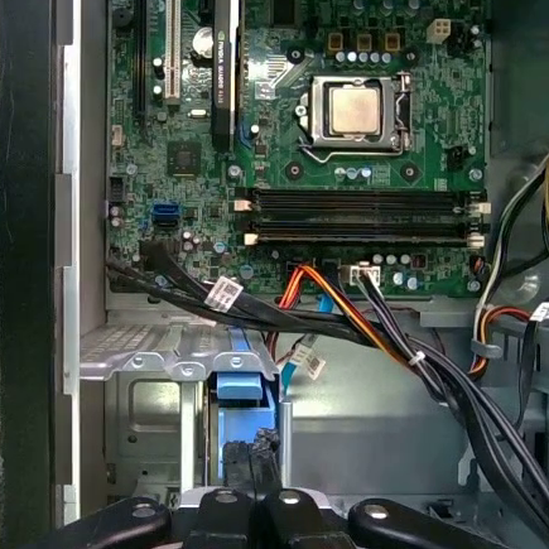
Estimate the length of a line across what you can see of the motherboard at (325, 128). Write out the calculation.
True span ≈ 24.5 cm
Opposite edges: (110, 128), (486, 128)
Span in the image = 486 - 110 = 376 px
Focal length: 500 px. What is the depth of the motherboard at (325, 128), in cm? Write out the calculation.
Depth = focal length * true span / span in the image = 500 * 24.5 / 376 = 32.6 cm
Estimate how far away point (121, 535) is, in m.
0.097
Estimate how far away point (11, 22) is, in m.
0.163
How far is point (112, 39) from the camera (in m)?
0.321
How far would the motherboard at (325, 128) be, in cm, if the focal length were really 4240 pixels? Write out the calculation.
Depth = focal length * true span / span in the image = 4240 * 24.5 / 376 = 276.3 cm
